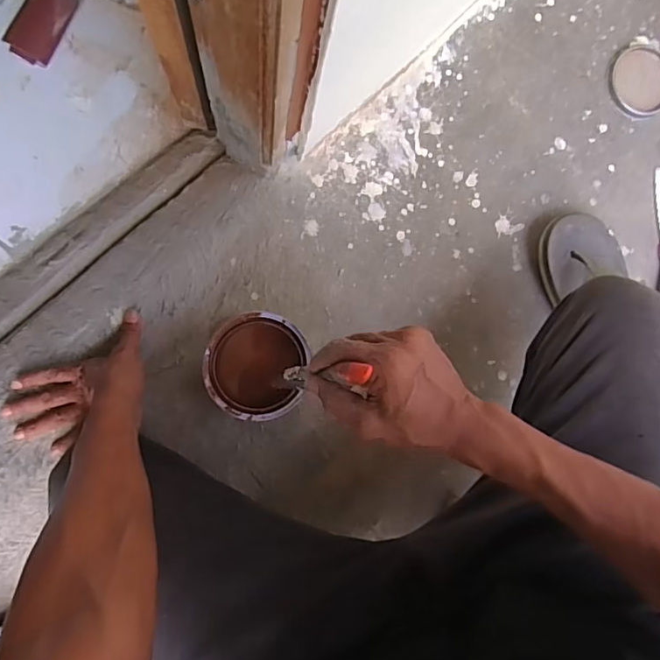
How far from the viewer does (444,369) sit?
0.368 meters

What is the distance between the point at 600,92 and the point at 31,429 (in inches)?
32.71

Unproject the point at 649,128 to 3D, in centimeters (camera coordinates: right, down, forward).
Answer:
(43.9, -27.8, 69.9)

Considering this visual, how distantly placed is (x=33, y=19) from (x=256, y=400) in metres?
0.596

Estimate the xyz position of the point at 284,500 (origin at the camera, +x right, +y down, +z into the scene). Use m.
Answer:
(-0.056, 0.210, 0.631)

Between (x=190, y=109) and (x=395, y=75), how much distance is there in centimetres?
25.9

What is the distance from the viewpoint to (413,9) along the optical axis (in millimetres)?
618

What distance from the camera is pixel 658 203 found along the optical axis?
703mm

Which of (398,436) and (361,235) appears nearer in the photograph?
(398,436)

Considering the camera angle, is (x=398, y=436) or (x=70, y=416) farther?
(x=70, y=416)

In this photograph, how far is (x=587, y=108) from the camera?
2.255ft

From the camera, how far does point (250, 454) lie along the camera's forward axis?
0.622 m

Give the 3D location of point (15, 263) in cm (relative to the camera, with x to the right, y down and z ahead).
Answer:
(-43.4, -9.2, 69.6)

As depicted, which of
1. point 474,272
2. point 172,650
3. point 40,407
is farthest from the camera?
point 474,272

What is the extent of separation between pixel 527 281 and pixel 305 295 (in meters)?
0.300

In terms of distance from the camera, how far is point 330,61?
0.604 m

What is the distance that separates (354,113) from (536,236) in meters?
0.289

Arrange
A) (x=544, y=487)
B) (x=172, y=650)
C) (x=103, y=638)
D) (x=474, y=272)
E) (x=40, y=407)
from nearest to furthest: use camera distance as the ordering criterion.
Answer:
(x=103, y=638), (x=544, y=487), (x=172, y=650), (x=40, y=407), (x=474, y=272)

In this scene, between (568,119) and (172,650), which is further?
(568,119)

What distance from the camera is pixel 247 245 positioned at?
0.609m

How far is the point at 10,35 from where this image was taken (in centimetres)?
67.5

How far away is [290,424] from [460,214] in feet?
1.144

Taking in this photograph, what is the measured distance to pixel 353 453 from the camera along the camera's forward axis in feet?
2.104
